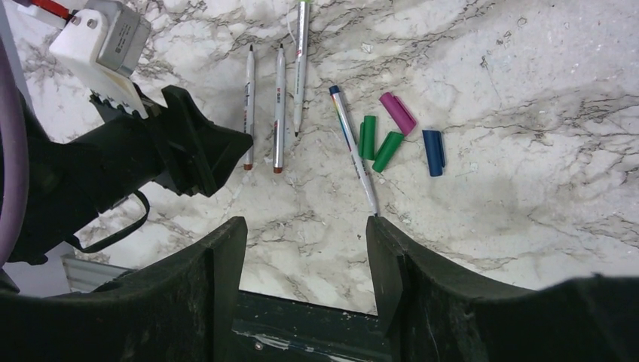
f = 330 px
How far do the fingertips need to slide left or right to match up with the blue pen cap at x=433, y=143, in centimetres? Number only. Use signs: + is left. -10.4
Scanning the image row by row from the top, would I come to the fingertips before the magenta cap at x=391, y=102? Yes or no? no
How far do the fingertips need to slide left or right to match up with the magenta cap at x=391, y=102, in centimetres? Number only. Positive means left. -7.0
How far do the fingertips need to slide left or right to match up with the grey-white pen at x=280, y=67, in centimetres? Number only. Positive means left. 3.2
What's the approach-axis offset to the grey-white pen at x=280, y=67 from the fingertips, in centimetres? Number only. 22.0
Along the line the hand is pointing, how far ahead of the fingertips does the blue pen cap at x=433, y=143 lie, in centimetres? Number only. 12.3
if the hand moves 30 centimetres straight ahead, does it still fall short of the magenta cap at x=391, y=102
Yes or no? no
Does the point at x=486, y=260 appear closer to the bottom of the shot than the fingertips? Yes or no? yes
